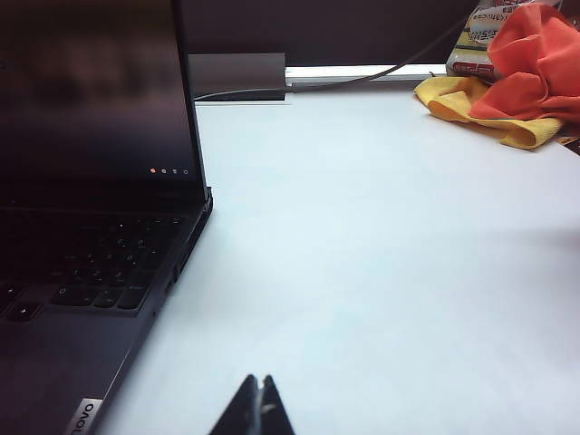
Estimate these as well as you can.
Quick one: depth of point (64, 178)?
37.6 centimetres.
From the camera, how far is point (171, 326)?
27.8 centimetres.
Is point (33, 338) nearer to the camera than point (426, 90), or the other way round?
Point (33, 338).
